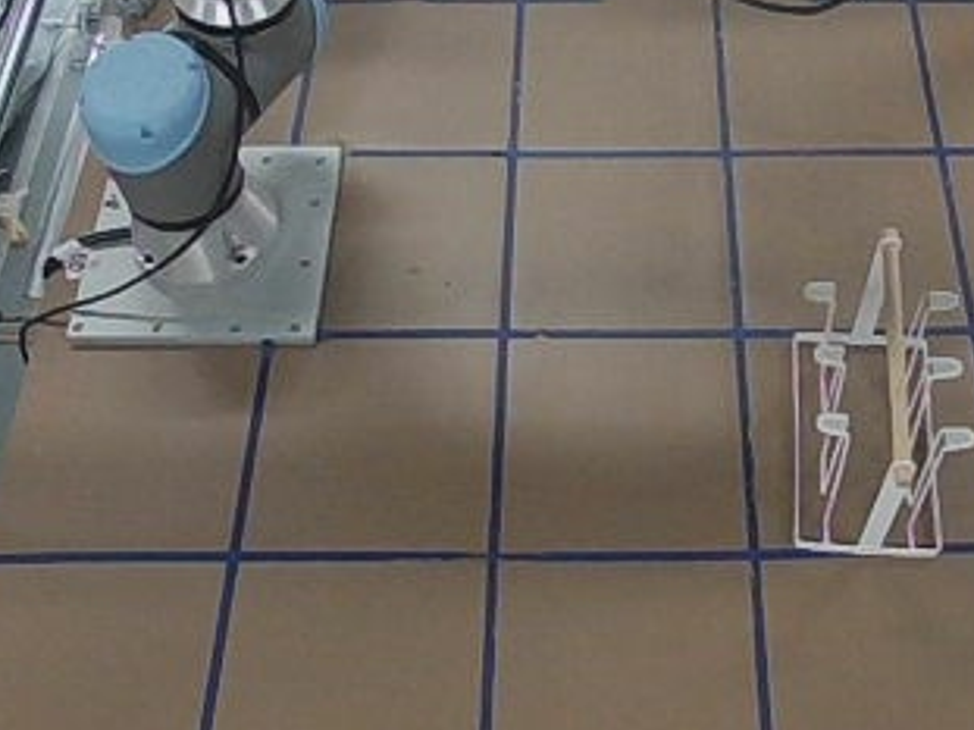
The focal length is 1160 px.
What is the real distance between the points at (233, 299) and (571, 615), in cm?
48.5
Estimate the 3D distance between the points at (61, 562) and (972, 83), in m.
1.10
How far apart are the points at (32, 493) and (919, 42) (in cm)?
109.0
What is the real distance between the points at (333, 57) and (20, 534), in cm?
64.3
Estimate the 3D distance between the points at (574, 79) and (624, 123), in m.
0.09
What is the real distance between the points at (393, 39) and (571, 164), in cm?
29.2
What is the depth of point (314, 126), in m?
1.32
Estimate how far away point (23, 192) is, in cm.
230.4
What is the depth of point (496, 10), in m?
1.41
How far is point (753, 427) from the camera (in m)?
1.13
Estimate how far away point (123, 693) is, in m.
1.00
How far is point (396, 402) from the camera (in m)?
1.15
